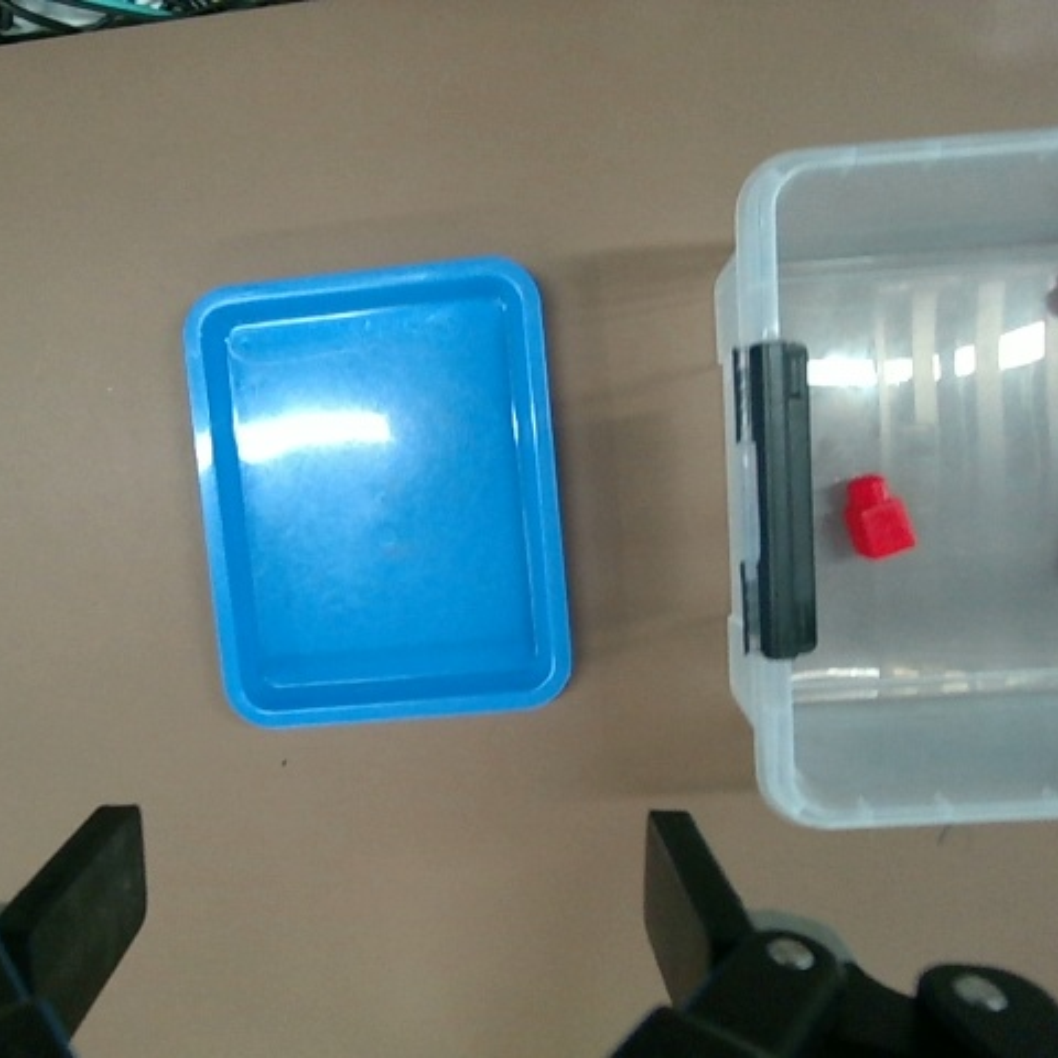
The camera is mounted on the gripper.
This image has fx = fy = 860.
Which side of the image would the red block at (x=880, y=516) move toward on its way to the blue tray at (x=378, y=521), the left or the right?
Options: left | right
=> left
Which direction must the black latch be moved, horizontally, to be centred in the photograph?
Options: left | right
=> left
